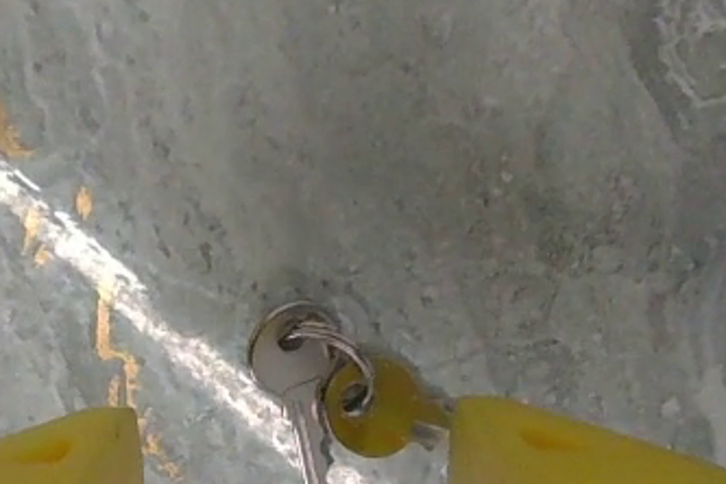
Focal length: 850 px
Input: how far left-right is the brass-coloured key @ 376,402 relative to the hand
Use a full sentence.
Output: With respect to the gripper tips, the lateral displacement of the brass-coloured key @ 376,402 is 1.2cm right.
Input: gripper pushed 4cm where it points... still short of the silver key @ 295,371? (yes/no)
Output: no
Input: how much further forward from the jaw tips to the brass-coloured key @ 376,402
Use a full sentence.
Output: The fingertips would come level with the brass-coloured key @ 376,402 after a forward move of 2.3cm.
